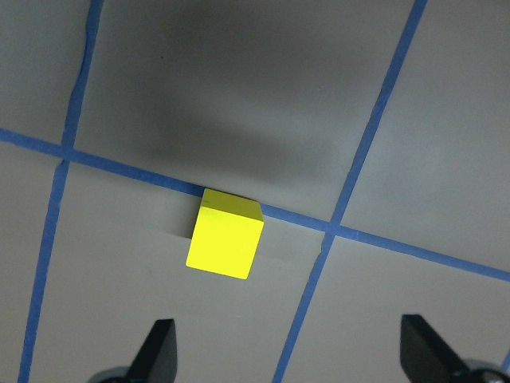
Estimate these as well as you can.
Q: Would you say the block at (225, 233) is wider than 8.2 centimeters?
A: No
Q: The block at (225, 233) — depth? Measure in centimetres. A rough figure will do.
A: Its depth is about 27 centimeters.
